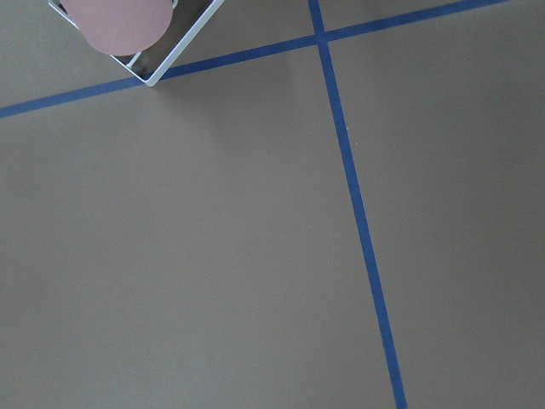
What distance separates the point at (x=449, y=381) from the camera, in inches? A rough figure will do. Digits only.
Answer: 14
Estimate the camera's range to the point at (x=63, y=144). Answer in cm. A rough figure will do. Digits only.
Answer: 39
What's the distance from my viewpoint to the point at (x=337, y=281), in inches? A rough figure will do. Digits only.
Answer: 15
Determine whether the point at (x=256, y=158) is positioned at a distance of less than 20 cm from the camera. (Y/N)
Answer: N.
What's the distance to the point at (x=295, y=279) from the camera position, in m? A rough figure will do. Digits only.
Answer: 0.38
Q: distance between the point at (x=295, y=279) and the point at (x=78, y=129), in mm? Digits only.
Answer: 258
